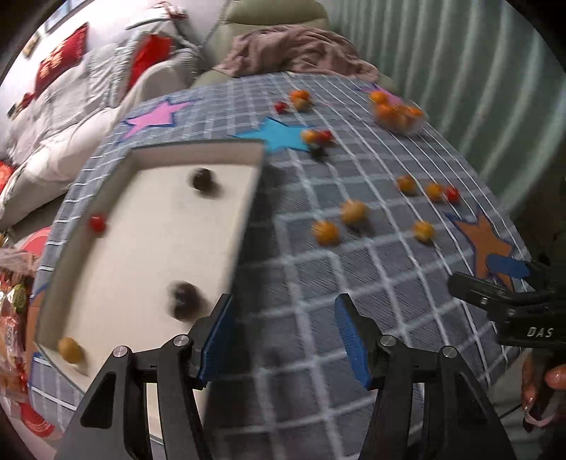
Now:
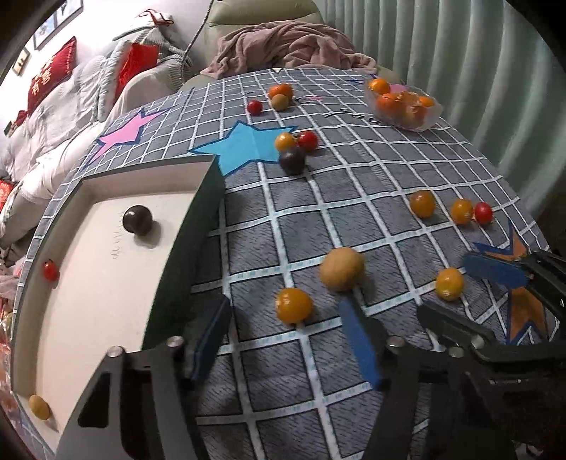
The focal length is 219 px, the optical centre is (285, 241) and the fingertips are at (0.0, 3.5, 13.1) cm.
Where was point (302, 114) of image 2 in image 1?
[318, 116]
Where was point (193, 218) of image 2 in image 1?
[254, 181]
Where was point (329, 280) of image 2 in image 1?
[346, 218]
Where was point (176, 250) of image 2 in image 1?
[245, 202]
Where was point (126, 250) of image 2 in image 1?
[190, 202]
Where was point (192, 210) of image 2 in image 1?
[253, 175]
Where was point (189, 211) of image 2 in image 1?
[251, 175]
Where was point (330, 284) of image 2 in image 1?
[347, 221]
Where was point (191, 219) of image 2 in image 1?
[253, 181]
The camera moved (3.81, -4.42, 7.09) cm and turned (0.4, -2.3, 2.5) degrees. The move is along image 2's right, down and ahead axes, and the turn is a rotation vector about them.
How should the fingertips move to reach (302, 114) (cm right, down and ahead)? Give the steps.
In image 1: (318, 116)
Lens distortion: too large to triangulate
Depth ≈ 26.7 cm
Right of the camera ≈ 2.4 cm
Down from the camera ≈ -17.8 cm
Offset = (right, down, depth) − fingertips = (2.4, -17.8, 26.7) − (0.0, 3.5, 13.1) = (2.4, -21.3, 13.6) cm
Is that point where the fingertips would close? no
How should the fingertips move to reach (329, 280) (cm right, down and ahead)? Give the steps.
In image 1: (346, 218)
Lens distortion: small
Corrected for the turn = (346, 218) rotated by (-0.4, 2.3, -2.5) degrees = (354, 216)
Parallax in y = 216 − 280 = -64 px
Pixels from centre = 216 − 241 = -25 px
Depth = (focal length × move down − pixels from centre × move ahead) ÷ parallax = (219 × (-4.42) − (-25) × 7.09) ÷ (-64) = (-967.98 − (-177.25)) ÷ (-64) = -790.73 ÷ (-64) = 12.4 cm
Right of the camera = (x − centre x) × depth ÷ focal length = (329 − 285) × 12.4 ÷ 219 = 2.5 cm
Down from the camera = (y − centre y) × depth ÷ focal length = (280 − 241) × 12.4 ÷ 219 = 2.2 cm
Offset = (right, down, depth) − fingertips = (2.5, 2.2, 12.4) − (0.0, 3.5, 13.1) = (2.5, -1.3, -0.7) cm
Is that point where the fingertips would close? maybe
